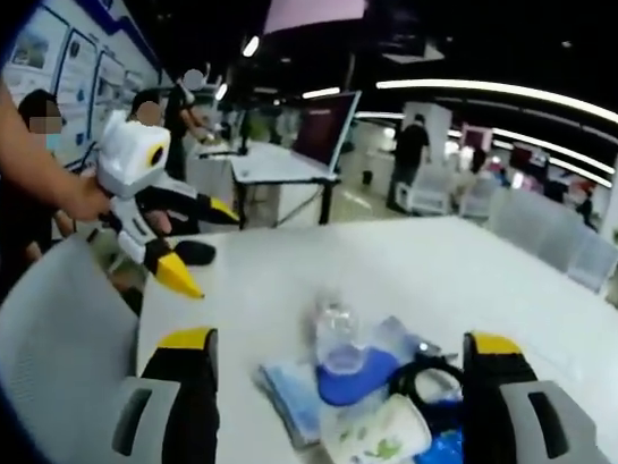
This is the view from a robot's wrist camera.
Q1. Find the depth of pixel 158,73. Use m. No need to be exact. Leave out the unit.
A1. 3.16

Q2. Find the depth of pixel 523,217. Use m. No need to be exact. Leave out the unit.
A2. 0.83

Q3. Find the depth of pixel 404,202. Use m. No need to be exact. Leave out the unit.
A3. 2.51

